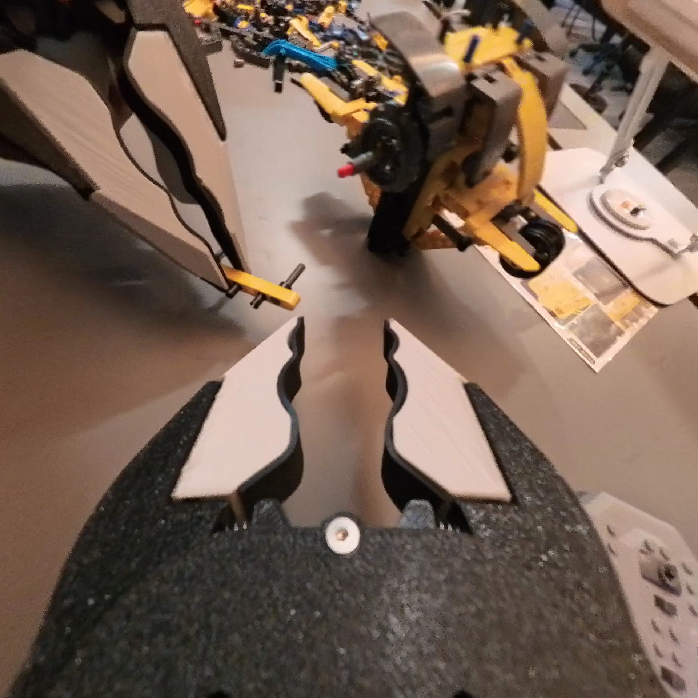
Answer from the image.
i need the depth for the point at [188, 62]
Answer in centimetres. 13.0cm
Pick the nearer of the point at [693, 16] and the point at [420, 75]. The point at [420, 75]
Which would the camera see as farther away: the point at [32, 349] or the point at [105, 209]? The point at [32, 349]
